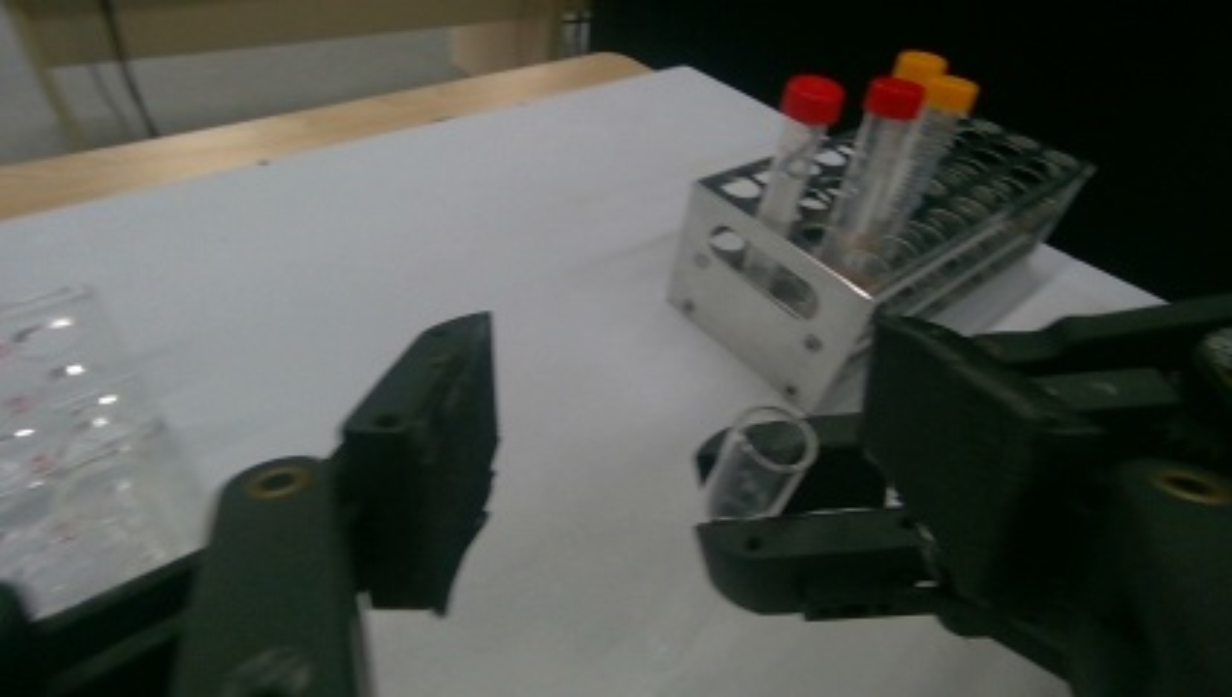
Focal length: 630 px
Say the depth of the red cap @ 815,94. A rough figure will do. Don't use digits.
=> twenty-four centimetres
The red cap @ 815,94 less wide than 1 centimetre?
=> no
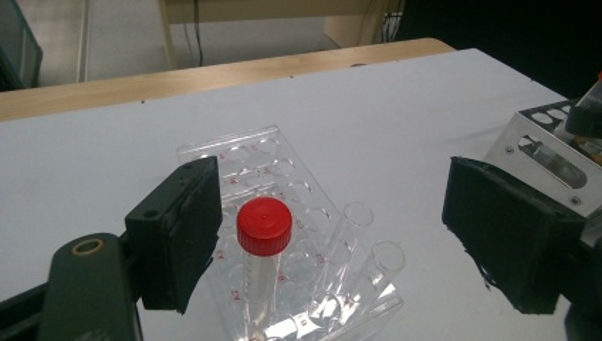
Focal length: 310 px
Say the depth of the red cap @ 264,220. A rough figure will do. Don't use digits.
=> eleven centimetres
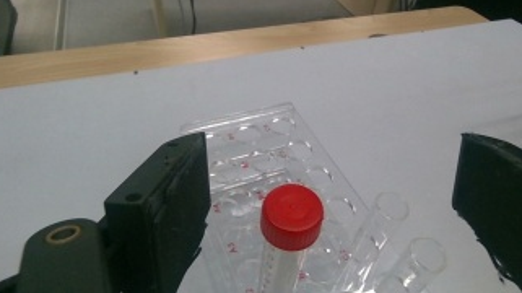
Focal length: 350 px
Say the depth of the red cap @ 291,217. A rough figure will do. Don't use digits.
=> eleven centimetres
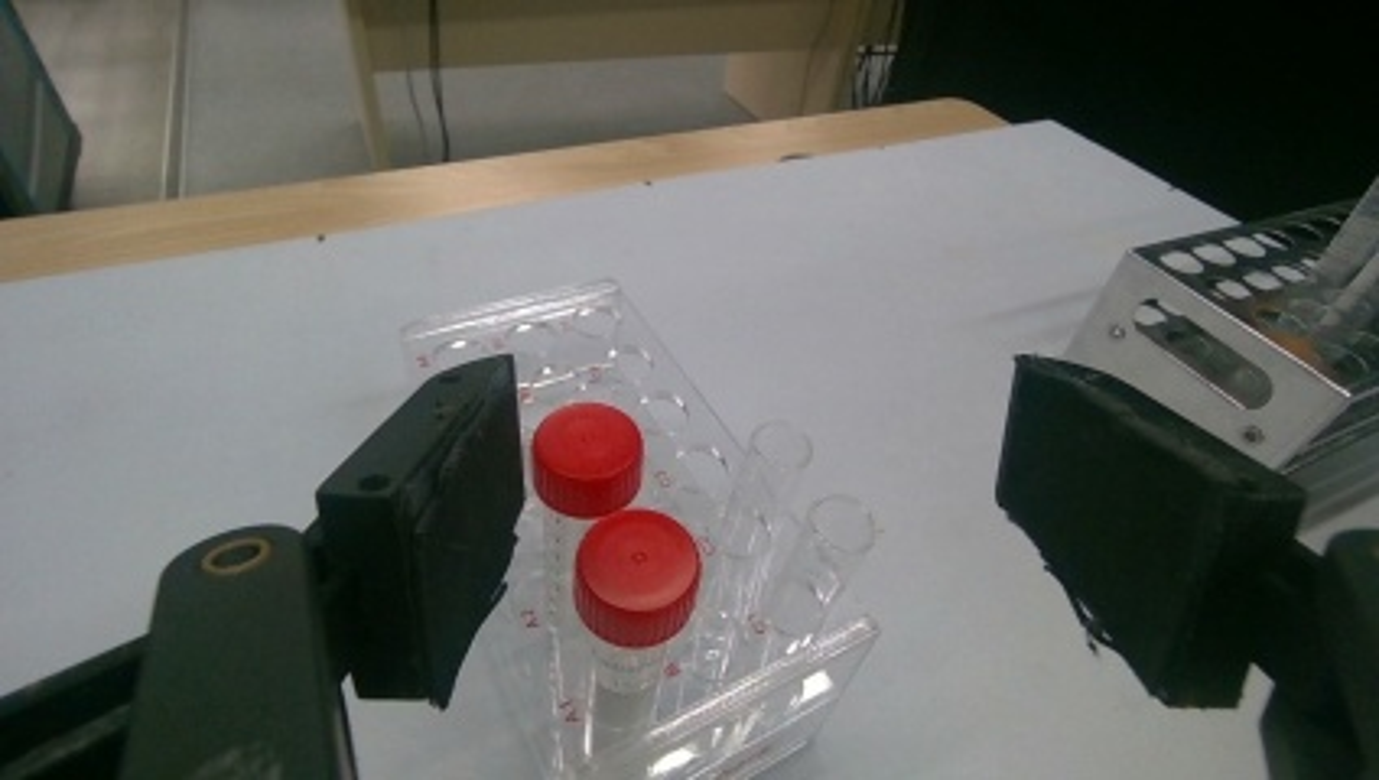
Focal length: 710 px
Say the depth of the red cap @ 639,550. A rough figure will do. Don't use digits.
=> twelve centimetres
